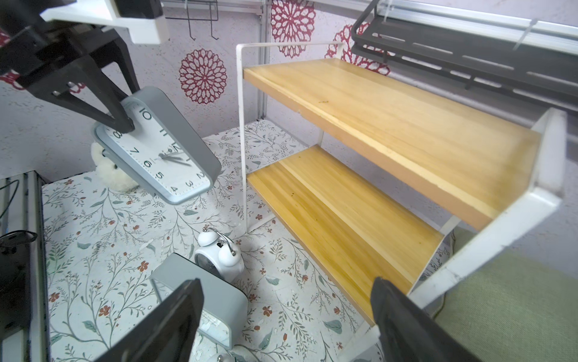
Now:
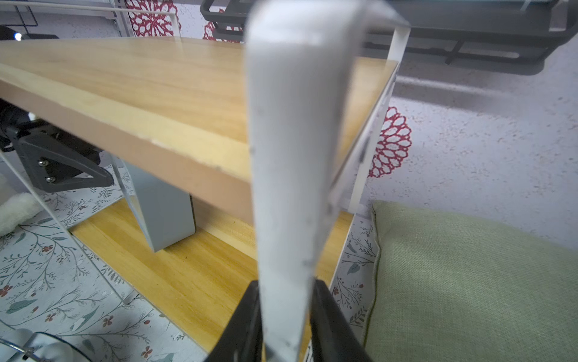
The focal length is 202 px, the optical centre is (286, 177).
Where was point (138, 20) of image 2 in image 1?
[277, 17]
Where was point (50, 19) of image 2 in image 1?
[223, 14]
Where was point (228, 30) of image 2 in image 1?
[365, 49]
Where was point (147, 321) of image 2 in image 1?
[262, 252]
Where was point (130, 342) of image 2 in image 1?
[252, 261]
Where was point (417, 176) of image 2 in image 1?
hidden
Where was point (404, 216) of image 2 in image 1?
hidden
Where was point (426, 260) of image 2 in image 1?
[505, 293]
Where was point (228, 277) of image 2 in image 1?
[348, 244]
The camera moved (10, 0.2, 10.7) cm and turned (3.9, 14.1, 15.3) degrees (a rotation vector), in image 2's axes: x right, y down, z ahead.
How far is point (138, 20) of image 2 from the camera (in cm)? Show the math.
In image 1: (277, 17)
Lens distortion: small, but non-square pixels can throw off triangulation
Estimated depth ≈ 58.6 cm
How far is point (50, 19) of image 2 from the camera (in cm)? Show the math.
In image 1: (223, 14)
Lens distortion: small, but non-square pixels can throw off triangulation
Estimated depth ≈ 48.2 cm
